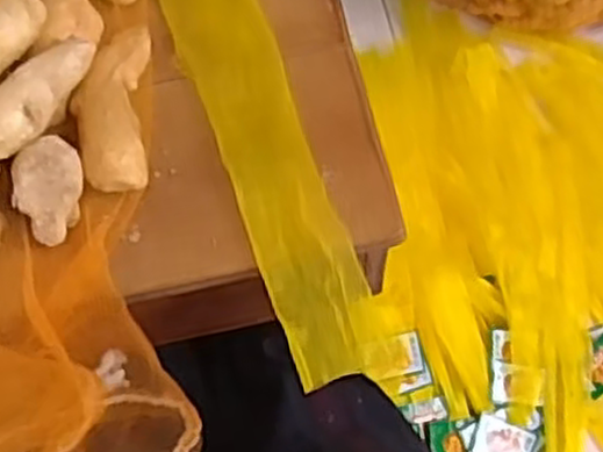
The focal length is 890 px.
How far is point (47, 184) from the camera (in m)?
0.428
